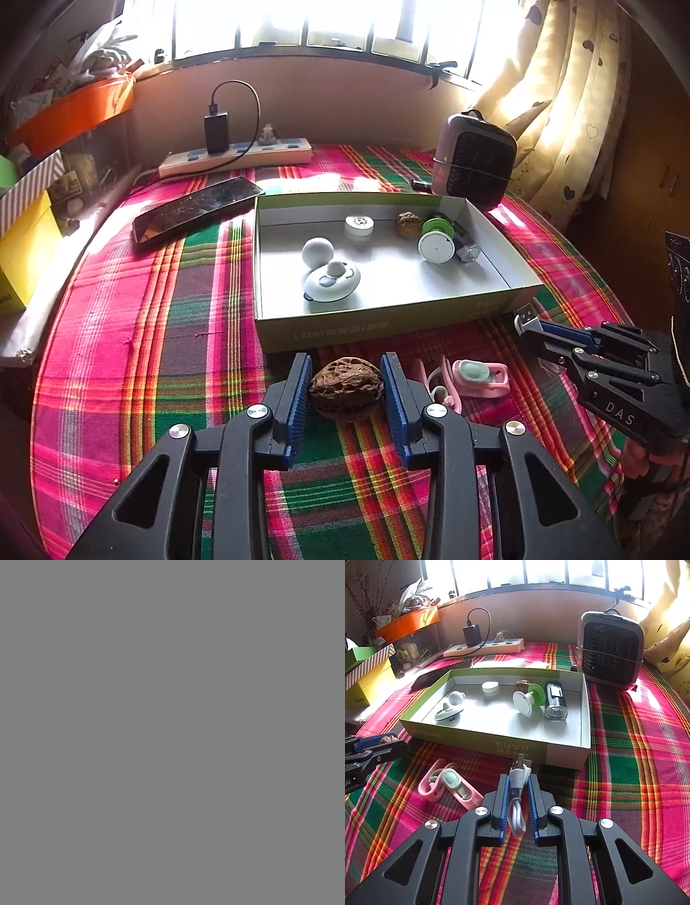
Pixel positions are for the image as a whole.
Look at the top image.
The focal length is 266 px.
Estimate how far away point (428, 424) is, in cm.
7.3
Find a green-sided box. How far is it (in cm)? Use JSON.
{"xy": [389, 327], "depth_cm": 16.9}
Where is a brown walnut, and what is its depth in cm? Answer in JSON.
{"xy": [345, 390], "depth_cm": 9.7}
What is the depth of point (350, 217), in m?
0.246
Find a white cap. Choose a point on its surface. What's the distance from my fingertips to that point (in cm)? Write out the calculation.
Where the fingertips would meet: at (344, 361), depth: about 13.1 cm
White cap: at (358, 225), depth: about 23.8 cm
Ahead = object depth - fingertip depth = 23.8 - 13.1 = 10.7 cm
Right of the fingertips: about 1.3 cm
Down from the fingertips: about -9.6 cm
Straight-line distance = sqrt(ahead^2 + right^2 + down^2) = sqrt(10.7^2 + 1.3^2 + (-9.6)^2) = 14.4 cm
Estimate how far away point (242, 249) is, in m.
0.229
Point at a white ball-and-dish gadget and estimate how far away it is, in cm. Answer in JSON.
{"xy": [331, 280], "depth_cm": 18.1}
